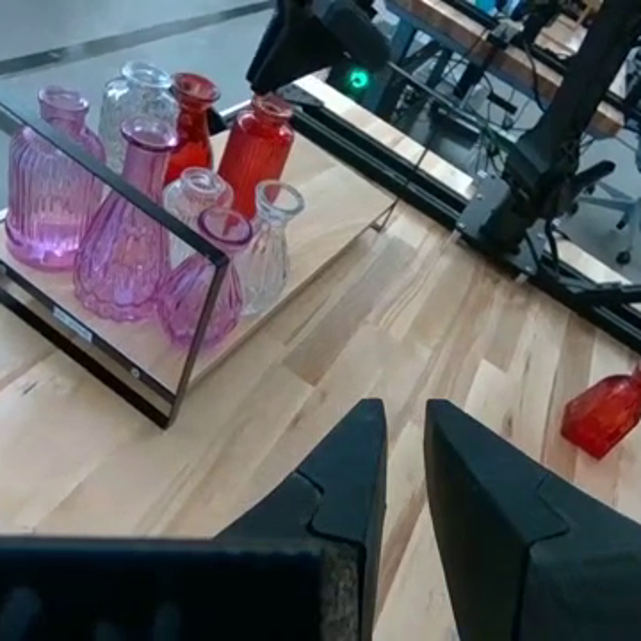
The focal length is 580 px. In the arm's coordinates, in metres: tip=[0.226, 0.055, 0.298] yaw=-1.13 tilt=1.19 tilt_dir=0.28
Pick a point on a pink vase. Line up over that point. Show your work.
Pink vase: at (221, 225)
Where the gripper would land: below the image
Offset right in the image ≈ -0.046 m
Offset up in the image ≈ 0.250 m
Image right, in the arm's axes = (cos(yaw), sin(yaw)) = (cos(-1.13), sin(-1.13)) = (0.427, -0.904)
Image up, in the arm's axes = (-sin(yaw), cos(yaw)) = (0.904, 0.427)
Move = offset right × image right + offset up × image up = -0.046 × (0.427, -0.904) + 0.250 × (0.904, 0.427) = (0.206, 0.148) m
New position = tip + move = (0.226, 0.055) + (0.206, 0.148) = (0.432, 0.203) m
Length of the move = √(0.206² + 0.148²) = 0.254 m
Lined up before moving (within 0.02 m)? 0.254 ≥ 0.02, so no
